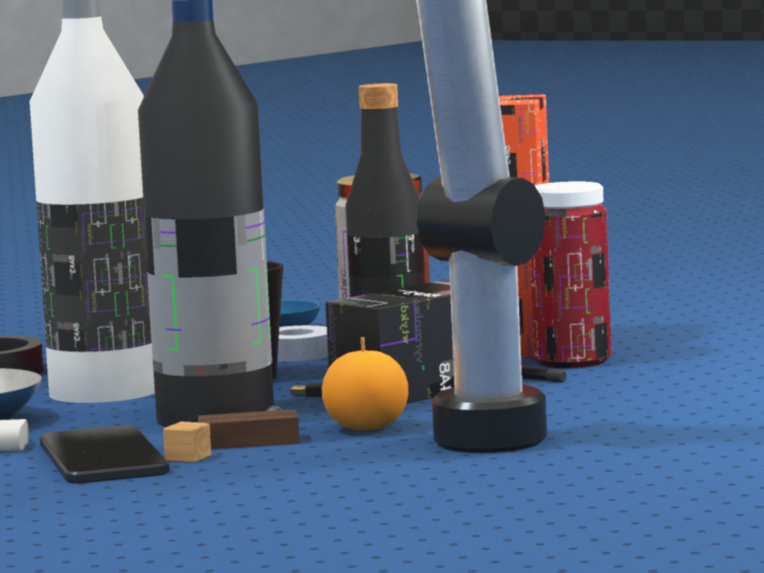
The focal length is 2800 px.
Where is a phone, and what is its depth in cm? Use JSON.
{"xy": [103, 454], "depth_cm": 193.2}
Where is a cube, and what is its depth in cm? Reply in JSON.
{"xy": [187, 442], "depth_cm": 192.6}
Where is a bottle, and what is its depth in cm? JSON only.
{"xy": [91, 216], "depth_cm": 214.3}
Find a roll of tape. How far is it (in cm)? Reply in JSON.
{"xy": [302, 343], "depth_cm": 230.3}
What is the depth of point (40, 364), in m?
2.302
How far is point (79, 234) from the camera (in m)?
2.146
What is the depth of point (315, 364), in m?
2.287
